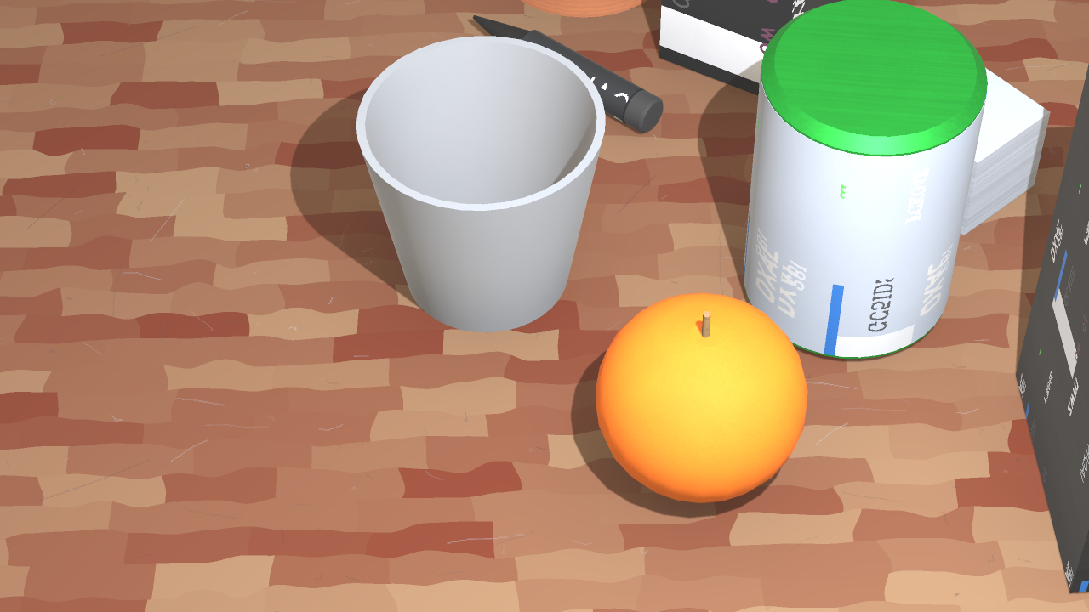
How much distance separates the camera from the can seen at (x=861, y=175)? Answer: roughly 0.724 metres
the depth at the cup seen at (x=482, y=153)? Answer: roughly 0.826 metres
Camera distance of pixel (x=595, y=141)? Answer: roughly 0.762 metres
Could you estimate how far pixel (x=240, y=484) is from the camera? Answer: roughly 0.765 metres
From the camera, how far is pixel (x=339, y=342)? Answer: roughly 0.806 metres
